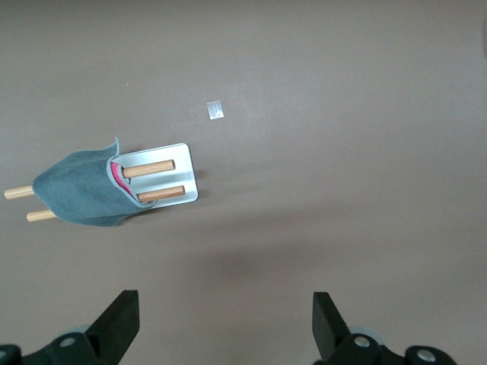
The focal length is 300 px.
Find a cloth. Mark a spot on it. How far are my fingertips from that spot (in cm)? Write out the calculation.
Where the fingertips would meet: pixel (227, 297), depth ~ 16.4 cm
Cloth: pixel (80, 189), depth ~ 39.8 cm
Ahead = object depth - fingertip depth = 39.8 - 16.4 = 23.4 cm
Right of the fingertips ~ -21.4 cm
Down from the fingertips ~ -5.7 cm
Straight-line distance = sqrt(ahead**2 + right**2 + down**2) = sqrt(23.4**2 + (-21.4)**2 + (-5.7)**2) = 32.2 cm
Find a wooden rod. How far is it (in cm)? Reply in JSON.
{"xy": [173, 192], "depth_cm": 44.2}
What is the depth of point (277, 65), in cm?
51.8
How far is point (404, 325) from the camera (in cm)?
56.3
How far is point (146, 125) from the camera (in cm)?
53.1
